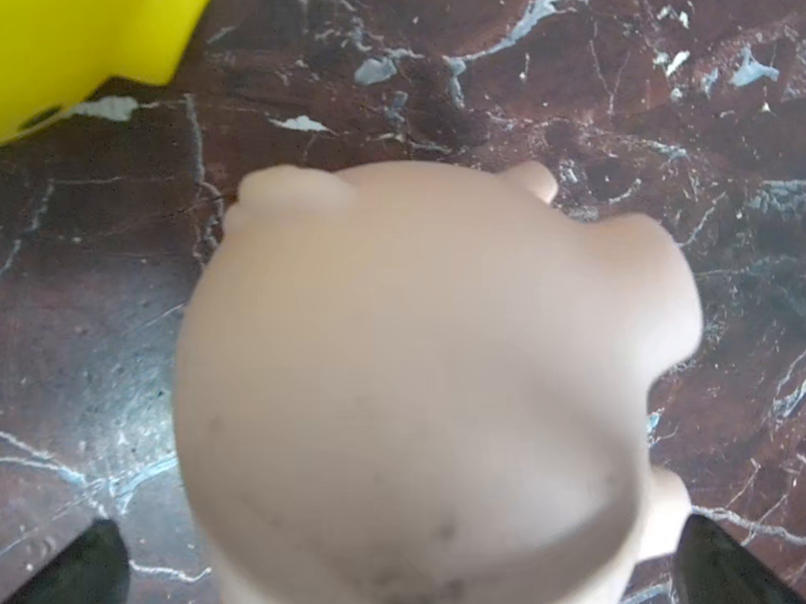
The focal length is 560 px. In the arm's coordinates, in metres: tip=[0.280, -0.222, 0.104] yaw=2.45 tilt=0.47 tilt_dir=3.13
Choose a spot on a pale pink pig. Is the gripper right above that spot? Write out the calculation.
Pale pink pig: pixel (423, 418)
Where the gripper would land: (398, 540)
Offset right in the picture ~ 0.001 m
Offset up in the picture ~ 0.025 m
Picture right, in the arm's axes = (cos(yaw), sin(yaw)) = (cos(2.45), sin(2.45)) = (-0.770, 0.638)
Picture up, in the arm's axes = (-sin(yaw), cos(yaw)) = (-0.638, -0.770)
Move = offset right * picture right + offset up * picture up = 0.001 * (-0.770, 0.638) + 0.025 * (-0.638, -0.770) = (-0.017, -0.019) m
New position = tip + move = (0.280, -0.222) + (-0.017, -0.019) = (0.263, -0.241) m
Distance to move = sqrt((-0.017)**2 + (-0.019)**2) = 0.025 m
Lined up (within 0.02 m)? 0.025 >= 0.02, so no
